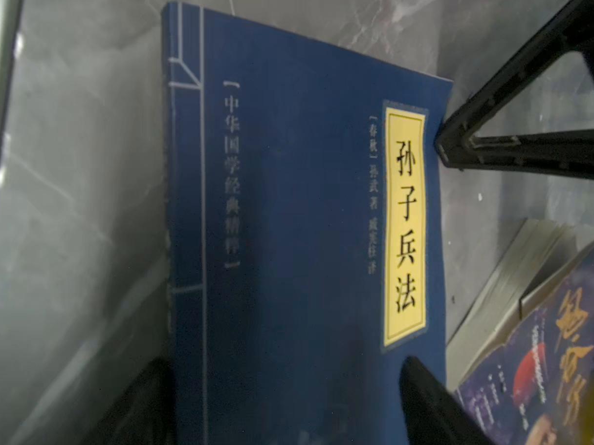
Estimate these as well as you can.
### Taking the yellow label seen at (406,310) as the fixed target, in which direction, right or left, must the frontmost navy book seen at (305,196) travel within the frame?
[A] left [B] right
B

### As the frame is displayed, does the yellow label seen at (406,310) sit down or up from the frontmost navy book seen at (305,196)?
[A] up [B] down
B

